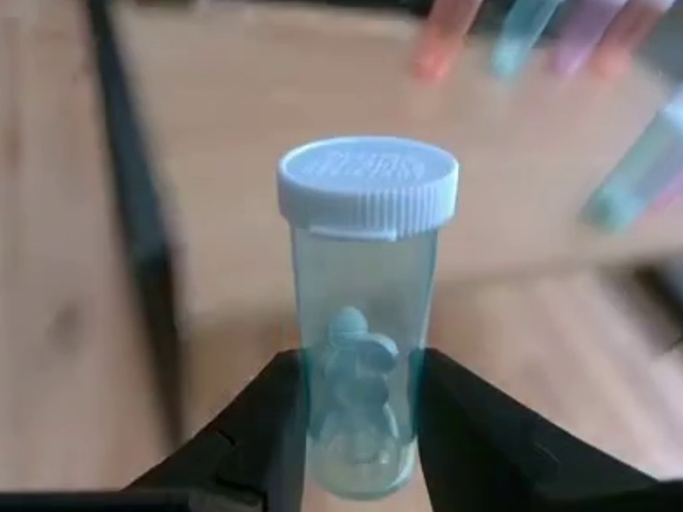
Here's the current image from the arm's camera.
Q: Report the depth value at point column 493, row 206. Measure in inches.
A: 10.7 in
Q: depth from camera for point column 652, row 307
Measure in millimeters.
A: 501 mm
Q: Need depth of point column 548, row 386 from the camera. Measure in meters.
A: 0.402 m
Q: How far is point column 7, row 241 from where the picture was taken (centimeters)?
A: 35.1 cm
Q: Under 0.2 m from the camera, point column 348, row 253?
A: yes
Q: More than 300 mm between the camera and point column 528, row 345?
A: yes
